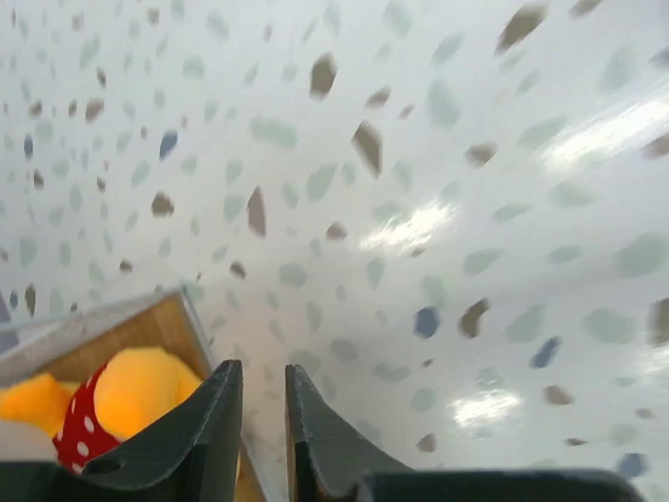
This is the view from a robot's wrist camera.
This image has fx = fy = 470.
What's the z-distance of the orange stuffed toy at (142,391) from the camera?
About 23.5 centimeters.
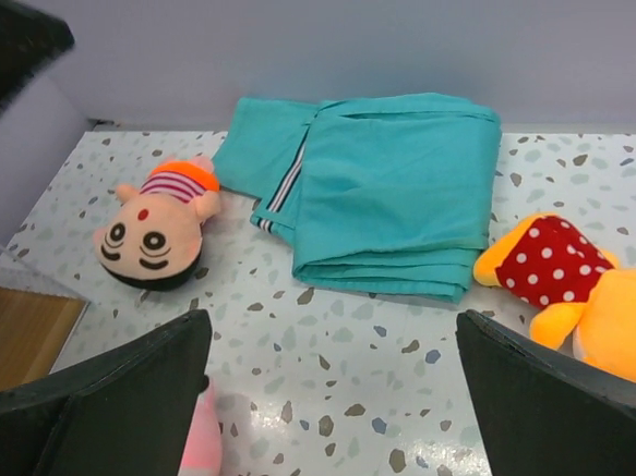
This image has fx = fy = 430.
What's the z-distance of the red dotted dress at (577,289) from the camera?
About 34.3 centimeters.
